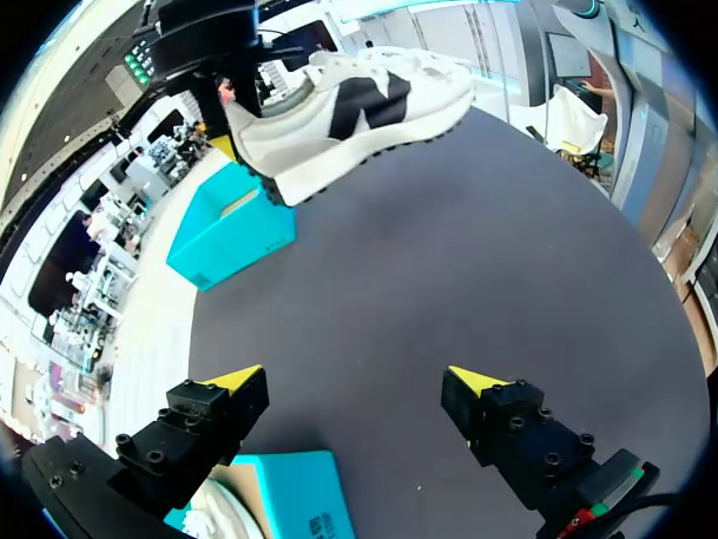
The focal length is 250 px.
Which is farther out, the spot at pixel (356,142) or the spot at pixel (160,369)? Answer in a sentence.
The farther one is the spot at pixel (160,369).
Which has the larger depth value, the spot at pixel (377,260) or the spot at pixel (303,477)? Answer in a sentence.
The spot at pixel (377,260) is the more distant one.
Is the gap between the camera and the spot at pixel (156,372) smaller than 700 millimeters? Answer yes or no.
no
